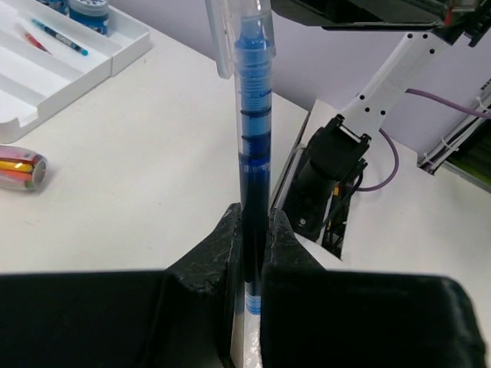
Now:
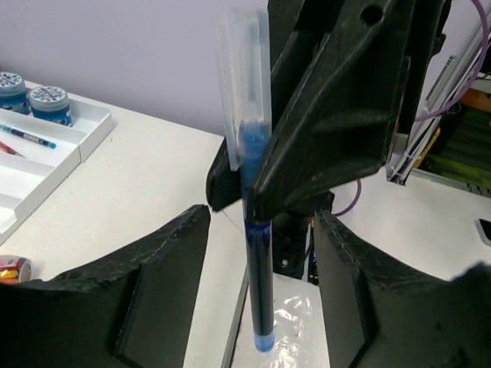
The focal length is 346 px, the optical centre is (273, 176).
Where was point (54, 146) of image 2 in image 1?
[86, 53]
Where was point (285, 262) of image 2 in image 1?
[302, 221]
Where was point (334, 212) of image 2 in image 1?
[362, 185]
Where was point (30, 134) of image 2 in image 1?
[63, 36]
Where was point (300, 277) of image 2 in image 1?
[315, 240]
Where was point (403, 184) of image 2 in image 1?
[432, 173]
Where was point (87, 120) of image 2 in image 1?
[123, 36]
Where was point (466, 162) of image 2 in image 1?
[485, 173]
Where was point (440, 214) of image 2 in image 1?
[464, 212]
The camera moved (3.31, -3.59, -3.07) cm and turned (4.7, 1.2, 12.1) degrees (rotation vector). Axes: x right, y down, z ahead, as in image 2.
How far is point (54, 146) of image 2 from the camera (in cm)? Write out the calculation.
Same point in image 1: (86, 53)
Lens distortion: small
With the camera's turn undone = (86, 53) rotated by (-4.7, -1.2, -12.1) degrees = (62, 124)
Shift in y = 124 − 146 = -22 px
Pixels from centre = 124 − 176 = -52 px
Depth = (focal length × move down − pixels from centre × move ahead) / shift = (346 × (-3.59) − (-52) × (-3.07)) / (-22) = (-1242.14 − 159.64) / (-22) = -1401.78 / (-22) = 63.7 cm
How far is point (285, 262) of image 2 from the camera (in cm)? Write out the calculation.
Same point in image 1: (302, 221)
Lens distortion: small
With the camera's turn undone = (302, 221) rotated by (-4.7, -1.2, -12.1) degrees = (307, 243)
Shift in x = 307 − 285 = 22 px
Pixels from centre = 307 − 273 = 34 px
Depth = (focal length × move right − pixels from centre × move ahead) / shift = (346 × 3.31 − 34 × (-3.07)) / 22 = (1145.26 − (-104.38)) / 22 = 1249.64 / 22 = 56.8 cm
